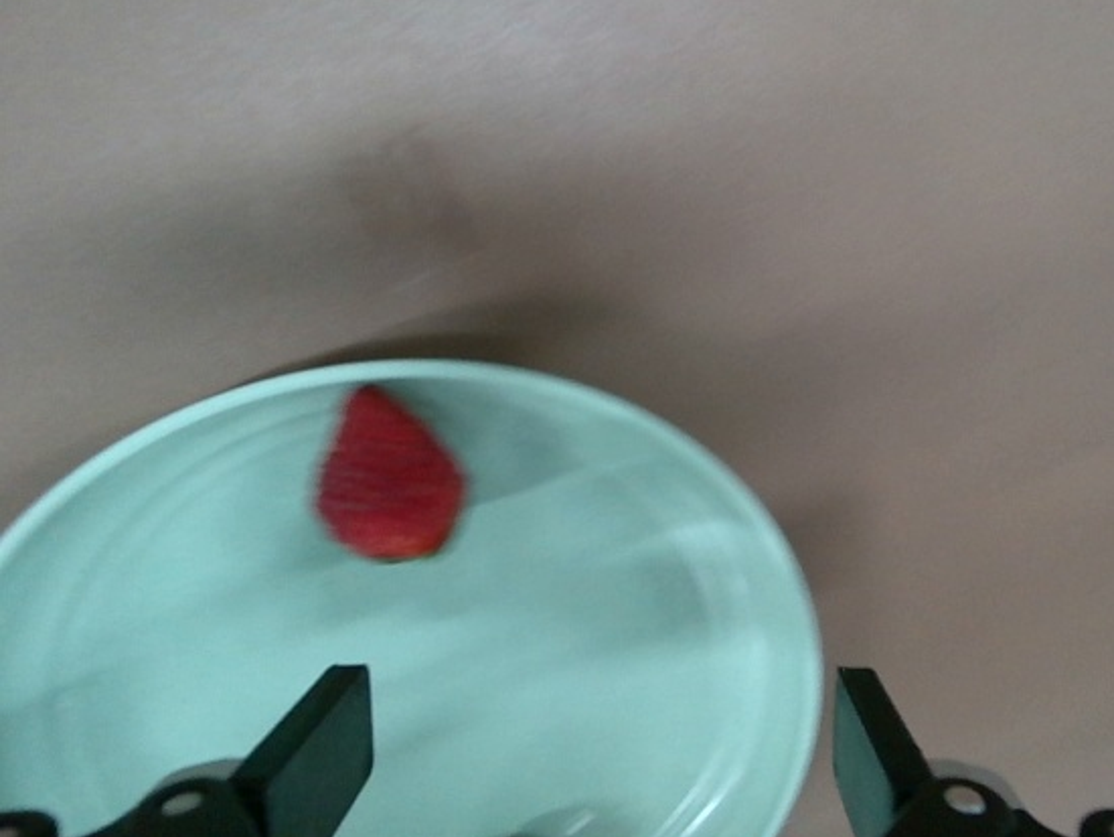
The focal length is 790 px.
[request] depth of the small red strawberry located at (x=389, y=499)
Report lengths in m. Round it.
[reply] Roughly 0.16 meters from the viewpoint.
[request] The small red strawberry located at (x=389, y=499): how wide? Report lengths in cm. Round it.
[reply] Looks like 3 centimeters.
